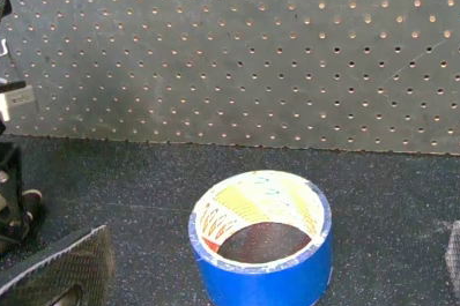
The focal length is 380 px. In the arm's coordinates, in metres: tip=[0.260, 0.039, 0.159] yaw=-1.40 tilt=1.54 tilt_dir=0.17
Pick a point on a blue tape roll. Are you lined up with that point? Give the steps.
Blue tape roll: at (277, 288)
Where the gripper would land if it went straight down: below the picture
Offset right in the picture ≈ -0.010 m
Offset up in the picture ≈ 0.063 m
Picture right, in the arm's axes = (cos(yaw), sin(yaw)) = (cos(-1.40), sin(-1.40)) = (0.170, -0.985)
Picture up, in the arm's axes = (-sin(yaw), cos(yaw)) = (0.985, 0.170)
Move = offset right * picture right + offset up * picture up = -0.010 * (0.170, -0.985) + 0.063 * (0.985, 0.170) = (0.060, 0.021) m
New position = tip + move = (0.260, 0.039) + (0.060, 0.021) = (0.320, 0.060) m
Length of the move = sqrt(0.060^2 + 0.021^2) = 0.064 m
Lined up (within 0.02 m)? 0.064 >= 0.02, so no
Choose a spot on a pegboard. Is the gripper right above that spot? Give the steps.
Pegboard: at (427, 28)
Where the gripper would land if it went straight down: below the picture
Offset right in the picture ≈ 0.114 m
Offset up in the picture ≈ 0.233 m
Picture right, in the arm's axes = (cos(yaw), sin(yaw)) = (cos(-1.40), sin(-1.40)) = (0.170, -0.985)
Picture up, in the arm's axes = (-sin(yaw), cos(yaw)) = (0.985, 0.170)
Move = offset right * picture right + offset up * picture up = 0.114 * (0.170, -0.985) + 0.233 * (0.985, 0.170) = (0.249, -0.073) m
New position = tip + move = (0.260, 0.039) + (0.249, -0.073) = (0.509, -0.034) m
Length of the move = sqrt(0.249^2 + (-0.073)^2) = 0.259 m
Lined up (within 0.02 m)? 0.259 >= 0.02, so no
